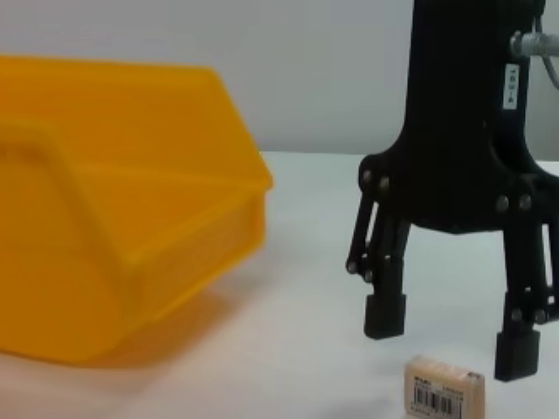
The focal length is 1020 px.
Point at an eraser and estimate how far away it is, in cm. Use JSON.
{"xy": [443, 396], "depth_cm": 41.5}
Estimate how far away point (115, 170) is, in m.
0.589
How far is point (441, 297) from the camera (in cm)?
54.7
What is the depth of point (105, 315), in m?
0.453
